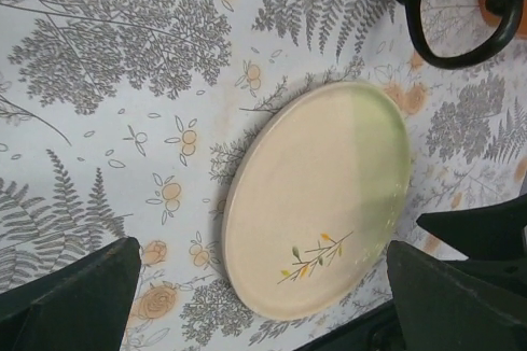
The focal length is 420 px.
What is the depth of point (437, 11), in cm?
37.2
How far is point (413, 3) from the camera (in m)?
0.310
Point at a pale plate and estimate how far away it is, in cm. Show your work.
Position in the image: (314, 206)
Opposite edges: (255, 312), (376, 88)
Apparent size = sqrt((376 - 255)^2 + (312 - 88)^2) = 255 px
Real size: about 20.6 cm
Distance = focal length * real size / apparent size = 420 * 20.6 / 255 = 33.9 cm
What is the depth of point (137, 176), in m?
0.254
